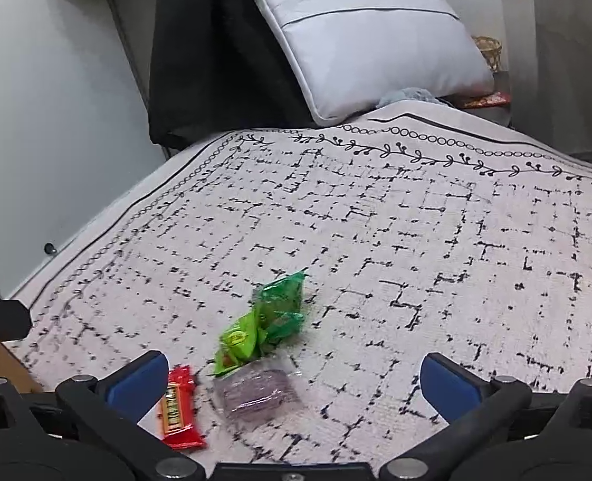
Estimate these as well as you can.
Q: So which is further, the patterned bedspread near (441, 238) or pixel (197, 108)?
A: pixel (197, 108)
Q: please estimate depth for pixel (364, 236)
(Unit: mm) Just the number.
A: 352
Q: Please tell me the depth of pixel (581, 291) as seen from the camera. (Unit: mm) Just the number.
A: 230
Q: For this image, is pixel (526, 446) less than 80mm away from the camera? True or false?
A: true
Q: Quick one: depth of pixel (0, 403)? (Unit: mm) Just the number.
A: 67
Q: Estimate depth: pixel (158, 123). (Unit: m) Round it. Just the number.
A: 0.62
